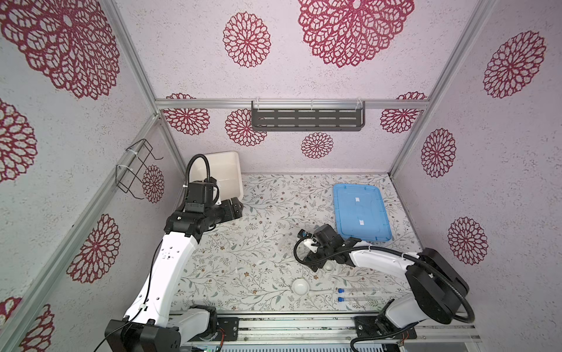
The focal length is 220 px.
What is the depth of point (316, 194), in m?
1.154
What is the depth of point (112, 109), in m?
0.730
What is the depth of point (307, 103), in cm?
94.0
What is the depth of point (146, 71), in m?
0.861
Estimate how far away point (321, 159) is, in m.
1.224
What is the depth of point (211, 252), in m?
0.942
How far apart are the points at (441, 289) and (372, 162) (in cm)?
90.3
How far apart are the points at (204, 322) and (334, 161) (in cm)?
97.1
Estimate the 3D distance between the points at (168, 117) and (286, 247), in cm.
80.2
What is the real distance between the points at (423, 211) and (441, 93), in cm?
51.2
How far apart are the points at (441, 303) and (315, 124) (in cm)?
76.0
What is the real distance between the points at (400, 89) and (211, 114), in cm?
83.2
